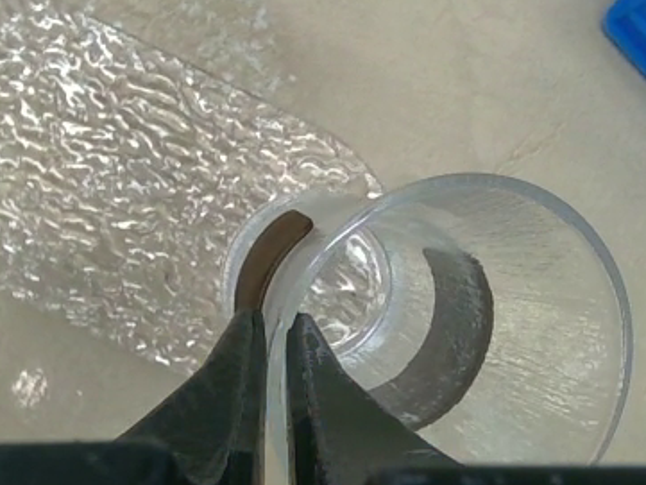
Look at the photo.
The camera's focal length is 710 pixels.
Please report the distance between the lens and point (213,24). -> around 0.294 m
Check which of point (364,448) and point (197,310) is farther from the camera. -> point (197,310)
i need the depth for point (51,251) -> around 0.283 m
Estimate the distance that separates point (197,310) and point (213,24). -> around 0.120 m
